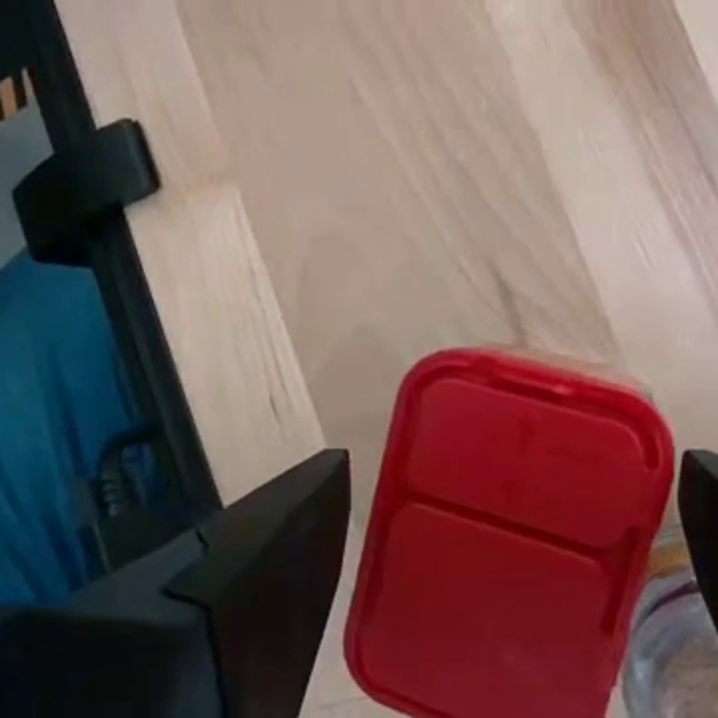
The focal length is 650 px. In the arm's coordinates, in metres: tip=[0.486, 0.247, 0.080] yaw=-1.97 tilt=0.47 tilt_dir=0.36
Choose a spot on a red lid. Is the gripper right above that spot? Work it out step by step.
Red lid: at (509, 529)
Where the gripper would land: (517, 468)
Gap right in the image ≈ 0.000 m
Gap up in the image ≈ -0.010 m
Image right, in the arm's axes = (cos(yaw), sin(yaw)) = (cos(-1.97), sin(-1.97)) = (-0.389, -0.921)
Image up, in the arm's axes = (-sin(yaw), cos(yaw)) = (0.921, -0.389)
Move = gap right * image right + gap up * image up = 0.000 * (-0.389, -0.921) + (-0.010) * (0.921, -0.389) = (-0.009, 0.004) m
New position = tip + move = (0.486, 0.247) + (-0.009, 0.004) = (0.477, 0.251) m
Length of the move = sqrt((-0.009)^2 + 0.004^2) = 0.010 m
Lined up (within 0.02 m)? 0.010 < 0.02, so yes
